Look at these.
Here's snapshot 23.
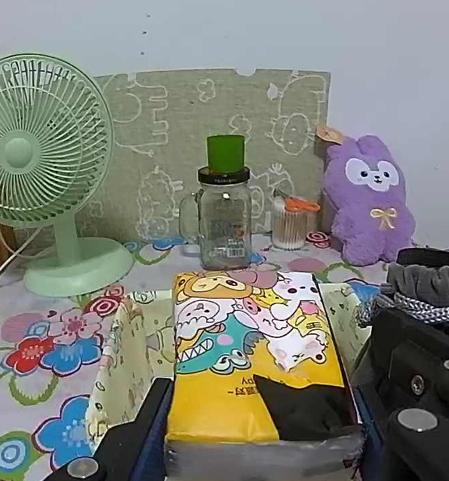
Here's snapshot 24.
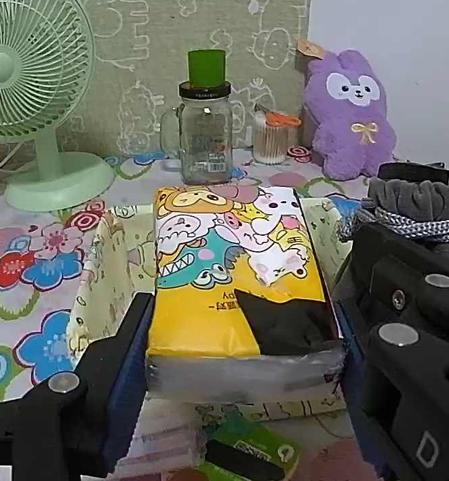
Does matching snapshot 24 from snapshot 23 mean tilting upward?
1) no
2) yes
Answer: 1)
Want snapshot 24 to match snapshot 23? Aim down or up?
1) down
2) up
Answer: 2)
